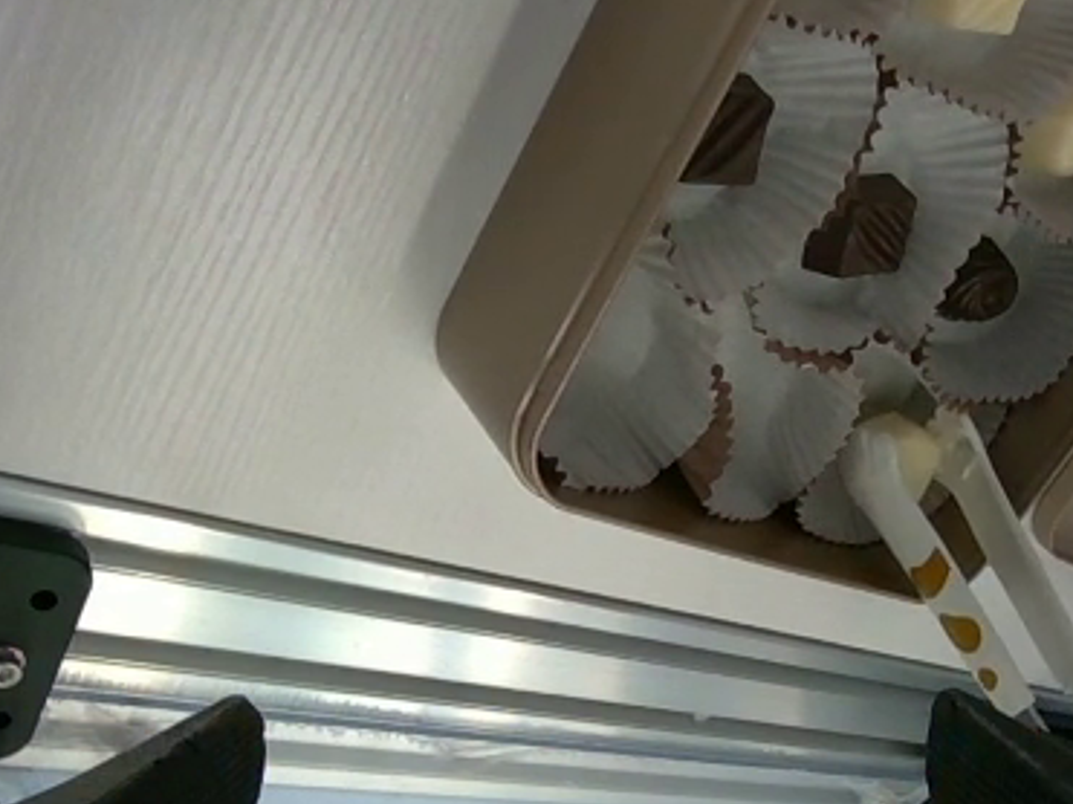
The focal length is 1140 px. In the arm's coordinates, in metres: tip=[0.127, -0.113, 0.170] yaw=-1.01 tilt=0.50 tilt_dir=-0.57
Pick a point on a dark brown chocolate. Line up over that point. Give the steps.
Dark brown chocolate: at (857, 241)
Going straight down, the gripper lands at: (280, 239)
Offset right in the picture ≈ 0.154 m
Offset up in the picture ≈ -0.024 m
Picture right, in the arm's axes = (cos(yaw), sin(yaw)) = (cos(-1.01), sin(-1.01)) = (0.532, -0.847)
Picture up, in the arm's axes = (-sin(yaw), cos(yaw)) = (0.847, 0.532)
Move = offset right × picture right + offset up × picture up = 0.154 × (0.532, -0.847) + (-0.024) × (0.847, 0.532) = (0.062, -0.143) m
Goal = tip + move = (0.127, -0.113) + (0.062, -0.143) = (0.189, -0.256) m
Distance to move = √(0.062² + (-0.143)²) = 0.156 m
Lined up already (within 0.02 m)? 0.156 ≥ 0.02, so no
